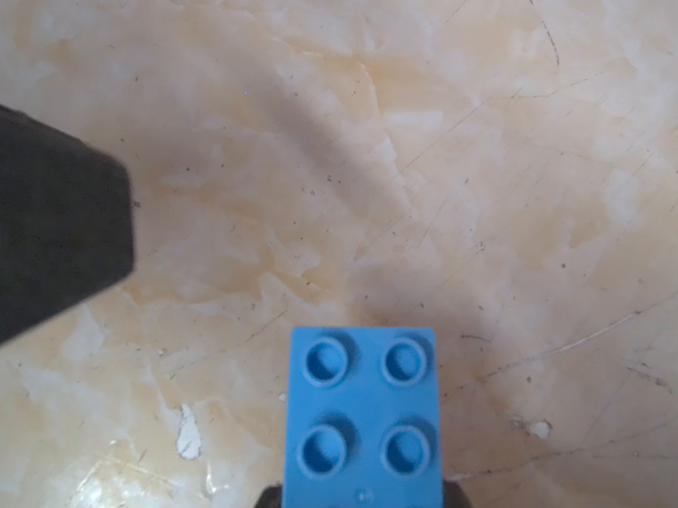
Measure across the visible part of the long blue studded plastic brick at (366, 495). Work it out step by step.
Real size ≈ 3.0 cm
Edges: (282, 495), (442, 495)
Size in pixels = 442 − 282 = 160 px
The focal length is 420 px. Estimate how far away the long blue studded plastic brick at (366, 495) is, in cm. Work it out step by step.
Distance = focal length × real size ÷ size in pixels = 420 × 3.0 ÷ 160 = 7.9 cm
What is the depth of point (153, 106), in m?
0.177
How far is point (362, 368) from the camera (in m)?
0.085
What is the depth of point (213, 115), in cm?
17.6
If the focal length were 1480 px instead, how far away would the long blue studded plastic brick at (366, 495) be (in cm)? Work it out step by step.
Distance = focal length × real size ÷ size in pixels = 1480 × 3.0 ÷ 160 = 27.8 cm
